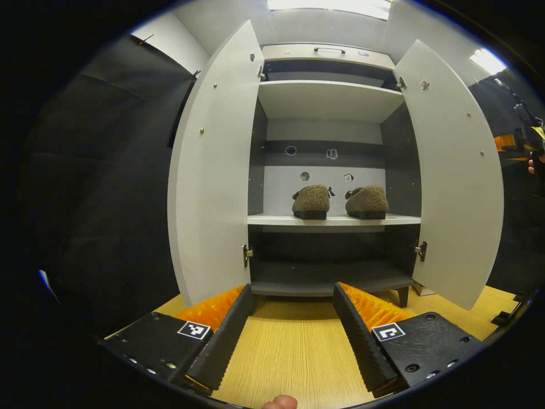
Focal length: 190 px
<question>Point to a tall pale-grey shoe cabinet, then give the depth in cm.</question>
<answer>column 331, row 102, 48 centimeters</answer>
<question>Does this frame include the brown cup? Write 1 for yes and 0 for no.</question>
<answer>0</answer>
